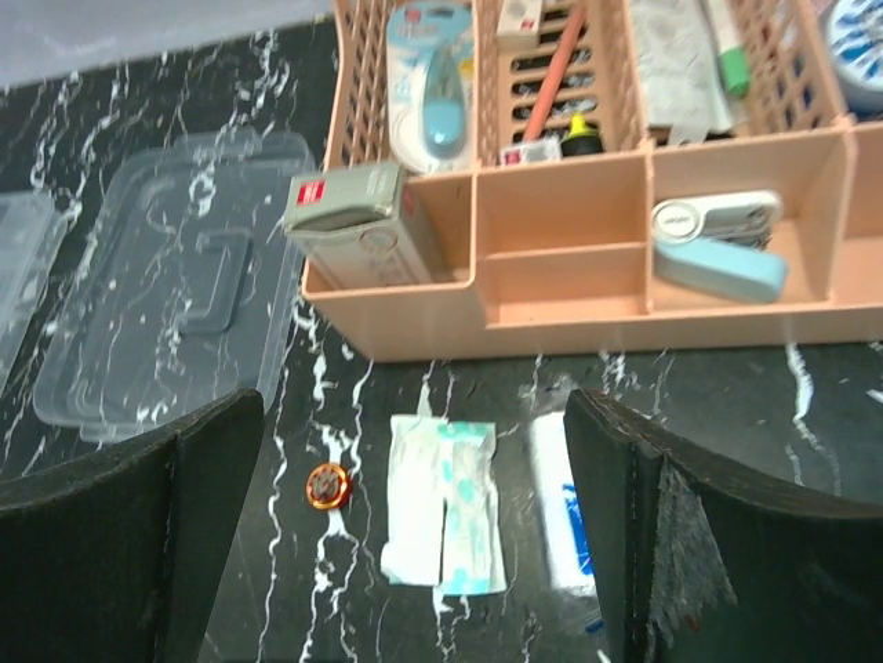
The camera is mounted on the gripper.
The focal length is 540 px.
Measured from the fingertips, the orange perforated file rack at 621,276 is 17.3 centimeters away.
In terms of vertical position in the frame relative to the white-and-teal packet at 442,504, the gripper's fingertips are further up.
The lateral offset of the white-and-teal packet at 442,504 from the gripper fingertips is 0.8 centimeters right.
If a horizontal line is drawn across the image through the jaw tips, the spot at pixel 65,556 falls below it.
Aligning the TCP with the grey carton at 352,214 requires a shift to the left.
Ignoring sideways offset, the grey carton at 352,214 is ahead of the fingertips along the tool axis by 10.7 centimeters.
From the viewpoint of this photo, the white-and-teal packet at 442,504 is 28.7 centimeters away.
